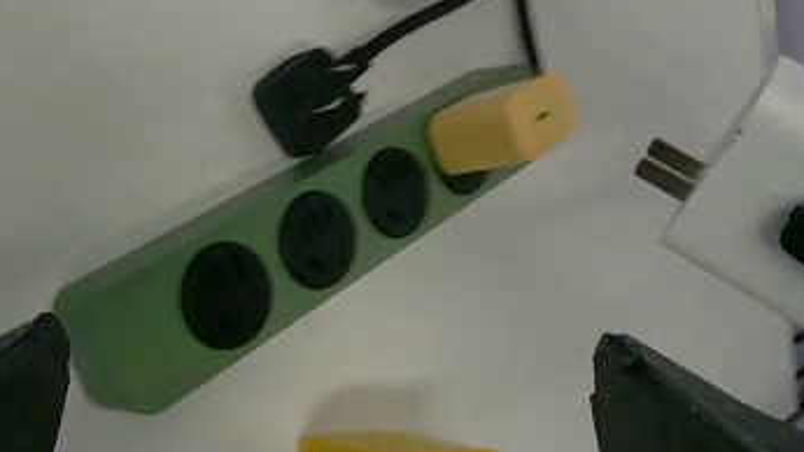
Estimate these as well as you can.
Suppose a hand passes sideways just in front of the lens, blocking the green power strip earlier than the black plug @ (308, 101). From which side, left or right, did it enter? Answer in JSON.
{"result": "left"}
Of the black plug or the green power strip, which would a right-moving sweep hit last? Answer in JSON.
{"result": "the black plug"}
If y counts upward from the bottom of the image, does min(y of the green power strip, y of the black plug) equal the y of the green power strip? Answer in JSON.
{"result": "yes"}
